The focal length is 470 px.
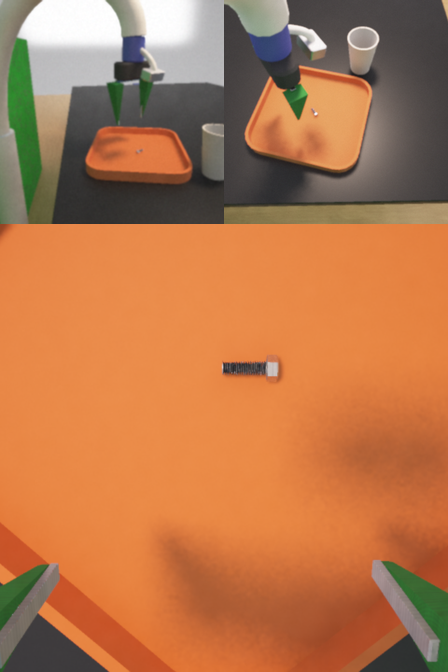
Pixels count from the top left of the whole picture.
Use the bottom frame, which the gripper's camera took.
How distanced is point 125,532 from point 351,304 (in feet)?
0.453

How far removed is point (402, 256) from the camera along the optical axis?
185mm

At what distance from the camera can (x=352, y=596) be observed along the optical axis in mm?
223

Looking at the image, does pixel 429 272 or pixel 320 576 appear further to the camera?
pixel 320 576

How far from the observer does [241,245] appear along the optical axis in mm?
183

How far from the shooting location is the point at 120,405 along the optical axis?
7.84 inches

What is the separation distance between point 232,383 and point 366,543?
96 millimetres

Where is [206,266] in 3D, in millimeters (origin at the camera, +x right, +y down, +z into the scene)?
(-7, -71, 185)

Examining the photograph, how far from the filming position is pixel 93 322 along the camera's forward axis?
19.0 centimetres

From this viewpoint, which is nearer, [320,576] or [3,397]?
[3,397]

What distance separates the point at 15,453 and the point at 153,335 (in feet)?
0.259

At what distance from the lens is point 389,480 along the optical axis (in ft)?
0.684

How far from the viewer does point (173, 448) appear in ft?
0.670

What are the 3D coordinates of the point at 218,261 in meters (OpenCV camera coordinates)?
(-0.002, -0.073, 0.185)

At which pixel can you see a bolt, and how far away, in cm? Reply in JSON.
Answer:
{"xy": [255, 368], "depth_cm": 18.8}

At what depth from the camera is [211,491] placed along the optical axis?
209 mm

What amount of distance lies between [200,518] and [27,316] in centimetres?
11.1

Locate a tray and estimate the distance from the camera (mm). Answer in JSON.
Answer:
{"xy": [231, 466], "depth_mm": 206}
